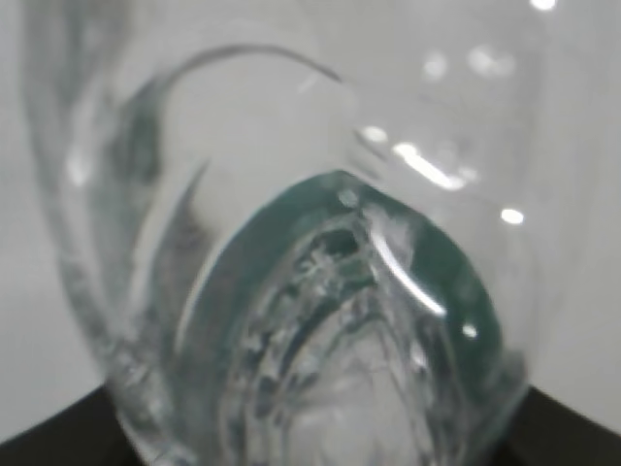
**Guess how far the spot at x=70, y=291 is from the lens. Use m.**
The depth is 0.242 m.

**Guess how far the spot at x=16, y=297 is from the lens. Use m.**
The depth is 0.219 m.

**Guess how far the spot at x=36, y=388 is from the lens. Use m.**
The depth is 0.219 m.

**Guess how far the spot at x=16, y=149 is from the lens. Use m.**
The depth is 0.230 m.

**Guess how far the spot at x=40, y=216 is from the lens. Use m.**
The depth is 0.236 m.

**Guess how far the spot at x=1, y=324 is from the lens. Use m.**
The depth is 0.212 m.

